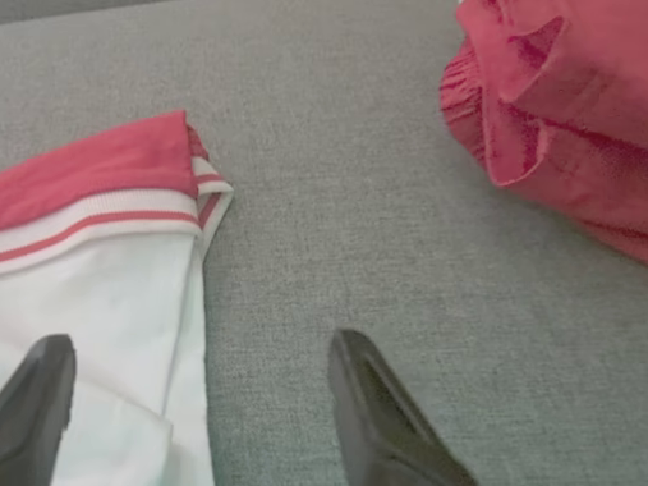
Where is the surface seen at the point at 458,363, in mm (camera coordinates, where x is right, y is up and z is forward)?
(38, -36, 194)

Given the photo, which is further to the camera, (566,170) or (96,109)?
(96,109)

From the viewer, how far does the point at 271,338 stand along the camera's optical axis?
19.4 centimetres

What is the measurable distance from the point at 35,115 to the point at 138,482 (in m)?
0.20

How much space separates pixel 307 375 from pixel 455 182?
0.10 metres

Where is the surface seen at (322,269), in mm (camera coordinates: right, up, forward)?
(-1, -9, 214)

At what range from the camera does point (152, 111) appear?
275mm

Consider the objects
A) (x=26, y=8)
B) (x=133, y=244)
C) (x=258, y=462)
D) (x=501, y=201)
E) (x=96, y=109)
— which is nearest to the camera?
(x=258, y=462)

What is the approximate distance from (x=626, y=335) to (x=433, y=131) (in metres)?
0.11

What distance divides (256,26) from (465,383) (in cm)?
23.2

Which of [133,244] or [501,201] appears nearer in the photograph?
[133,244]

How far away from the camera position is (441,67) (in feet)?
1.01

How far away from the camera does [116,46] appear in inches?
12.94

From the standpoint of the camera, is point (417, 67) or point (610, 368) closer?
point (610, 368)

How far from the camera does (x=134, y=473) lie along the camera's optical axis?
13.6cm

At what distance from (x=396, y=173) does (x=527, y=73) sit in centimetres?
6.0

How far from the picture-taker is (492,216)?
236 mm

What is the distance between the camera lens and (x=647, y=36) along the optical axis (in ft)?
0.77

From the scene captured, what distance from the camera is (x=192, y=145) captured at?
0.24 m

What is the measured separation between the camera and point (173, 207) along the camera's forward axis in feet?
0.67

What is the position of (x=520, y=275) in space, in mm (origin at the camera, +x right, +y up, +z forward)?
(62, -11, 218)

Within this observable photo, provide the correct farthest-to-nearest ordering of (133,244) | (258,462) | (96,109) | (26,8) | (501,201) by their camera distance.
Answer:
(26,8) → (96,109) → (501,201) → (133,244) → (258,462)

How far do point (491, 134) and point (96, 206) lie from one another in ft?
0.42
